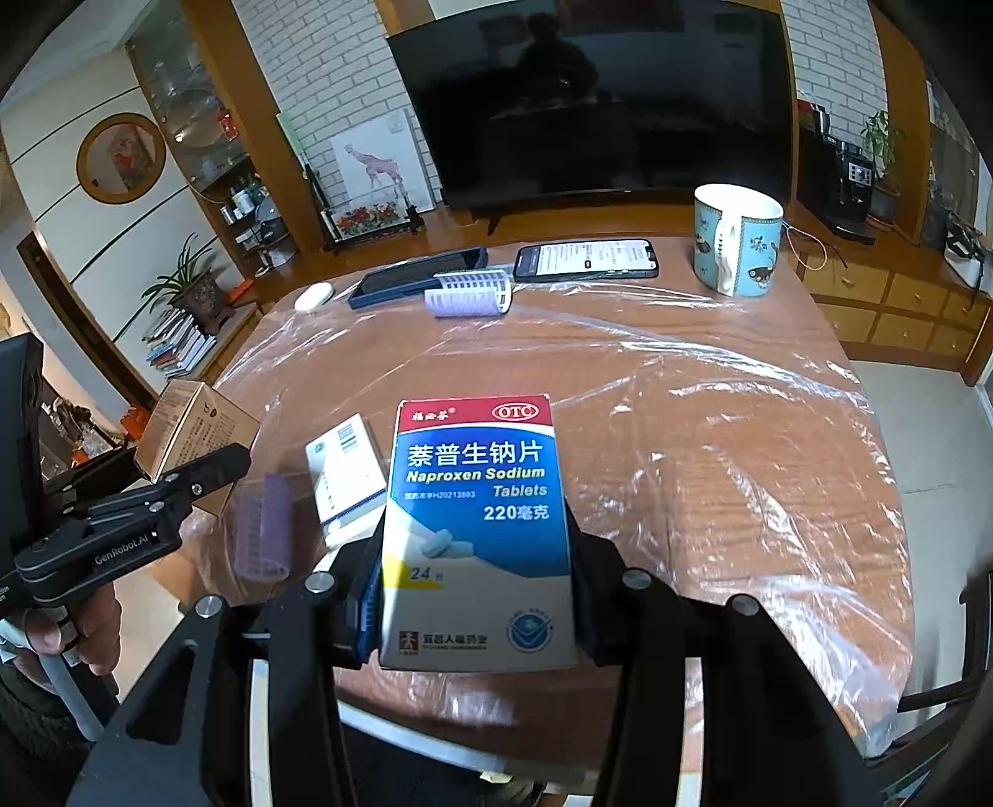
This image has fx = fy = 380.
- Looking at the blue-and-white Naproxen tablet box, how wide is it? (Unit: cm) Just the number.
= 4.5
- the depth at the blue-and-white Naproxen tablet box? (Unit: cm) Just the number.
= 9.0
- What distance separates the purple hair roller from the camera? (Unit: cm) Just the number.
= 21.2
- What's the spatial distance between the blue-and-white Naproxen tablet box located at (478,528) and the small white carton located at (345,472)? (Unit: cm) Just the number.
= 18.0
